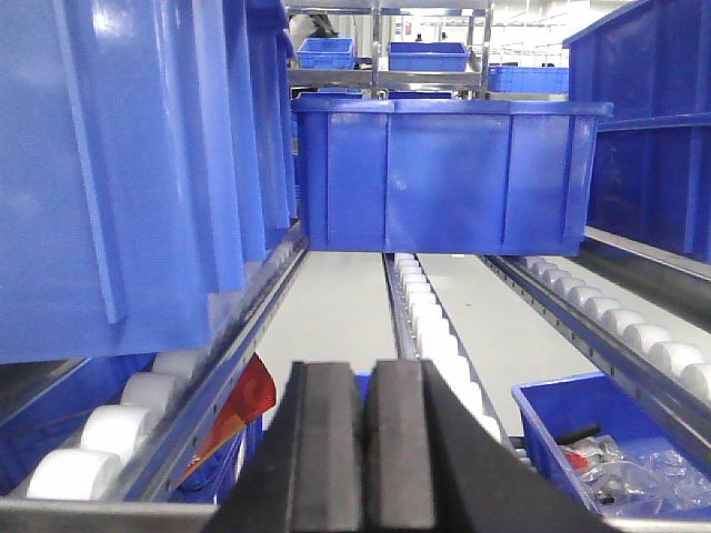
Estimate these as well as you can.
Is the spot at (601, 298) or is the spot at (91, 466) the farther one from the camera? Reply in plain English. It would be the spot at (601, 298).
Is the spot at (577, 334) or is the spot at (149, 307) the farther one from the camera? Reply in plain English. It would be the spot at (577, 334).
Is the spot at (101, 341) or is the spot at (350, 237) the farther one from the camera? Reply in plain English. It would be the spot at (350, 237).
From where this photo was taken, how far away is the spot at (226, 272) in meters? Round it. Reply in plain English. Around 0.26 metres.
